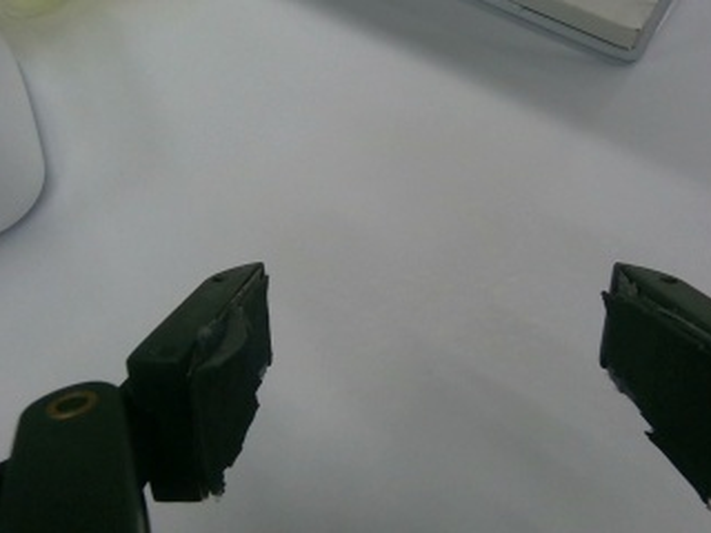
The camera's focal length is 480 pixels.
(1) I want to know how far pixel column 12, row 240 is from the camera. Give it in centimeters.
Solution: 20.2
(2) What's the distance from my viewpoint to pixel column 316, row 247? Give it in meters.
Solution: 0.184
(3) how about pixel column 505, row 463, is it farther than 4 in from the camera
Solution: yes
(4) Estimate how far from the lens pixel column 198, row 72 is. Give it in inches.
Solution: 8.8
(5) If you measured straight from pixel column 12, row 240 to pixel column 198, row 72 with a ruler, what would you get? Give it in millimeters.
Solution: 104
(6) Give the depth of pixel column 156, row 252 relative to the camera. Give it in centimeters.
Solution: 19.2
